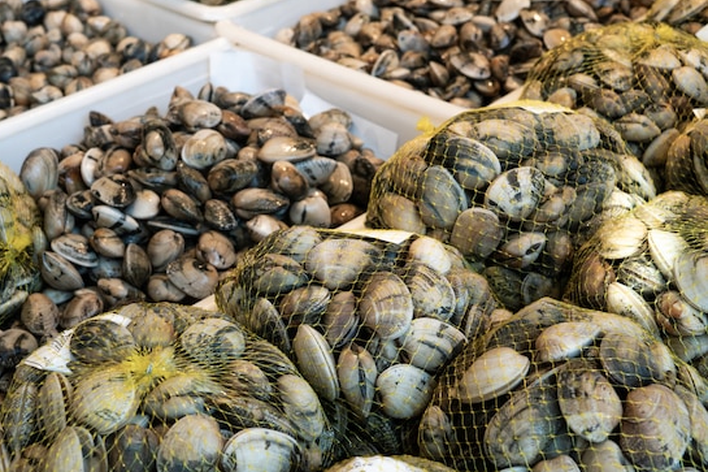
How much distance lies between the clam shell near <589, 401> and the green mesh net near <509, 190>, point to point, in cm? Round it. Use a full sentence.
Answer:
A straight line from the clam shell near <589, 401> to the green mesh net near <509, 190> would be 18 centimeters long.
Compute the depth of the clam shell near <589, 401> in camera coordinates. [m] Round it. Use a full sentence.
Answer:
The z-distance from the camera to the clam shell near <589, 401> is 0.63 meters.
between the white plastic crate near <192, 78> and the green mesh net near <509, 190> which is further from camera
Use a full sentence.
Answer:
Comparing the white plastic crate near <192, 78> with the green mesh net near <509, 190>, the object at greater depth is the white plastic crate.
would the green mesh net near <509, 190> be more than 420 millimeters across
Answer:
No.
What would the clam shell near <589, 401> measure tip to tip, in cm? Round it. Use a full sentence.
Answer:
At its longest, the clam shell near <589, 401> measures roughly 4 centimeters.
